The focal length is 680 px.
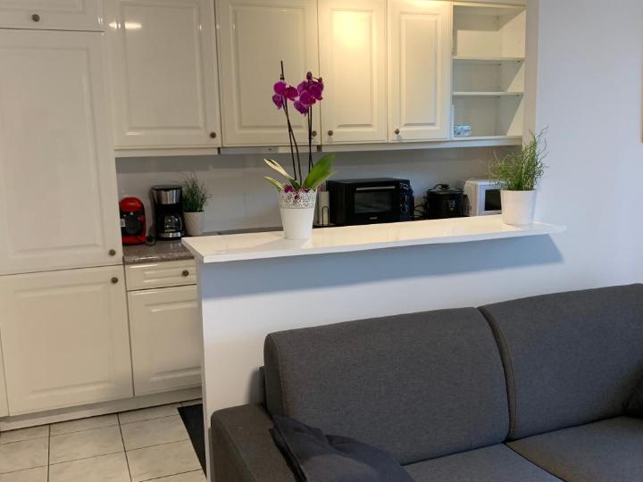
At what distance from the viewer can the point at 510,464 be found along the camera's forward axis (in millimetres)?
2147

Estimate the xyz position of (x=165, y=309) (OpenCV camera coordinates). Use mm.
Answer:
(-845, 373, 3753)

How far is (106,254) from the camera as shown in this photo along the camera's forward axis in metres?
3.58

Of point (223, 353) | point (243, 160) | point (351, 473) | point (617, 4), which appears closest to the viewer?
point (351, 473)

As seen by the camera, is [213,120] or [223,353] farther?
[213,120]

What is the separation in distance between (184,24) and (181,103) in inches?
16.3

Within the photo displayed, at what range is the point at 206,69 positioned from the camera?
12.5ft

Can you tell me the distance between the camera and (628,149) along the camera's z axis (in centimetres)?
296

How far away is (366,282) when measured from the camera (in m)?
2.56

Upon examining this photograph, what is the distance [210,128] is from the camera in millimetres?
3850

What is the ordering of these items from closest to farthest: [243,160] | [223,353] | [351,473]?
[351,473] → [223,353] → [243,160]

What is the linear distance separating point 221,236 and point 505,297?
3.90 feet

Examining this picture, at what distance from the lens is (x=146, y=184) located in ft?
13.5

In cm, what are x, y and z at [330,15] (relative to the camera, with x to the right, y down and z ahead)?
(6, -132, 403)

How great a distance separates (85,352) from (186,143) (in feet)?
4.06

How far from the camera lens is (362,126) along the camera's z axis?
13.7 feet

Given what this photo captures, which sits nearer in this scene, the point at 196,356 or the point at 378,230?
the point at 378,230

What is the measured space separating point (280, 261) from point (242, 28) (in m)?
1.93

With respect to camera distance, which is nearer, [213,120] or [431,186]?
[213,120]

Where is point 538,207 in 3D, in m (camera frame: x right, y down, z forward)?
(0.92, -0.14, 2.85)

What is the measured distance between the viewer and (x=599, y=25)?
111 inches

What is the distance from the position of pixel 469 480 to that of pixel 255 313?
91 cm

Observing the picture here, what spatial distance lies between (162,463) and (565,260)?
2.06m
